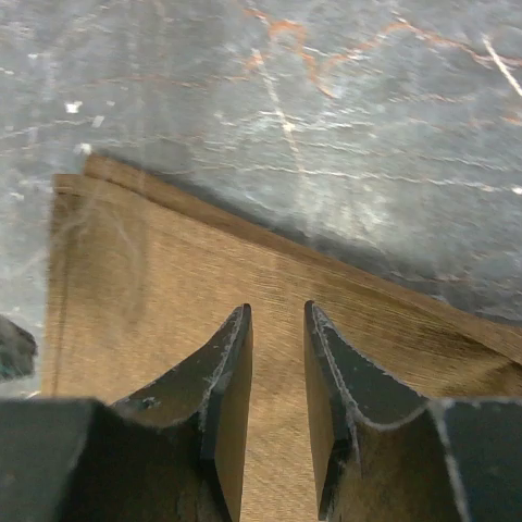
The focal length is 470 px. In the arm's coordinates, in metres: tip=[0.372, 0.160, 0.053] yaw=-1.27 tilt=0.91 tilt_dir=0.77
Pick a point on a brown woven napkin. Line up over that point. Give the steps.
Brown woven napkin: pixel (161, 260)
Spot straight below the gripper: (330, 296)
Gap right in the picture ≈ -0.089 m
Gap up in the picture ≈ 0.010 m
Picture right, in the arm's axes = (cos(yaw), sin(yaw)) = (cos(-1.27), sin(-1.27)) = (0.296, -0.955)
Picture up, in the arm's axes = (-sin(yaw), cos(yaw)) = (0.955, 0.296)
Move = gap right × picture right + gap up × picture up = -0.089 × (0.296, -0.955) + 0.010 × (0.955, 0.296) = (-0.017, 0.088) m
Goal = tip + move = (0.372, 0.160) + (-0.017, 0.088) = (0.355, 0.248) m
Distance to move = √((-0.017)² + 0.088²) = 0.090 m
Already lined up (within 0.02 m)? 0.090 ≥ 0.02, so no
